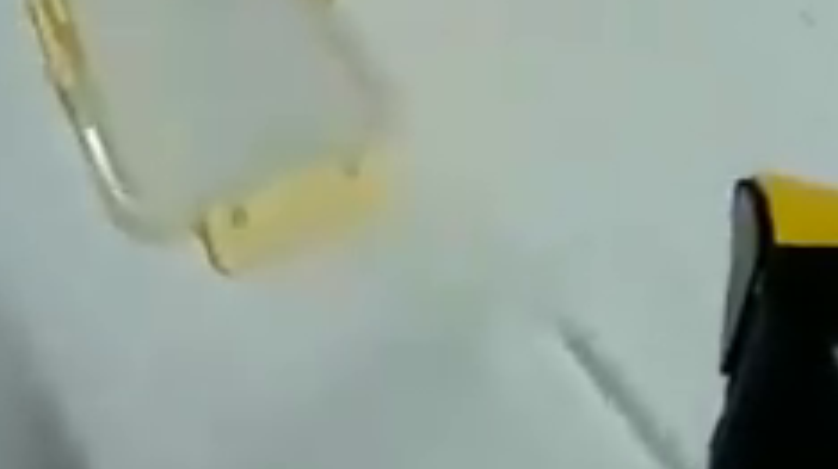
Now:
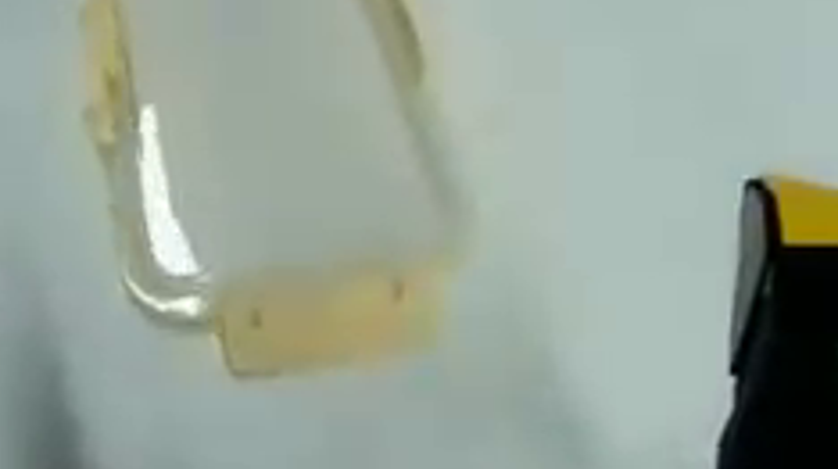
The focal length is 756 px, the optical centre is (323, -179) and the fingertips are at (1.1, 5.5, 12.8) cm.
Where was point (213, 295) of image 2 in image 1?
[188, 203]
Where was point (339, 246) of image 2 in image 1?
[290, 146]
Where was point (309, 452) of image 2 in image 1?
[308, 325]
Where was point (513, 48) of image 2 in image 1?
out of view
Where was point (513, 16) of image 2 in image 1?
out of view
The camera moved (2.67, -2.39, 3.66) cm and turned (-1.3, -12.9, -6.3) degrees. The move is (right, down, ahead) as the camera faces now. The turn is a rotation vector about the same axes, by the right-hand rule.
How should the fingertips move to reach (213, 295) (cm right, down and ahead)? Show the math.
In image 1: (188, 203)
Lens distortion: too large to triangulate
Depth ≈ 18.6 cm
Right of the camera ≈ -3.2 cm
Down from the camera ≈ 13.7 cm
Offset = (right, down, depth) - fingertips = (-3.2, 13.7, 18.6) - (1.1, 5.5, 12.8) = (-4.3, 8.2, 5.8) cm
Would closing now pinch that exact spot? no
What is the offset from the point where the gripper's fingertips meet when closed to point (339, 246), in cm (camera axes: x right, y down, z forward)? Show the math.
In image 1: (290, 146)
Lens distortion: too large to triangulate
Depth ≈ 20.3 cm
Right of the camera ≈ 0.5 cm
Down from the camera ≈ 12.9 cm
Offset = (right, down, depth) - fingertips = (0.5, 12.9, 20.3) - (1.1, 5.5, 12.8) = (-0.6, 7.4, 7.5) cm
Would closing now pinch that exact spot? no
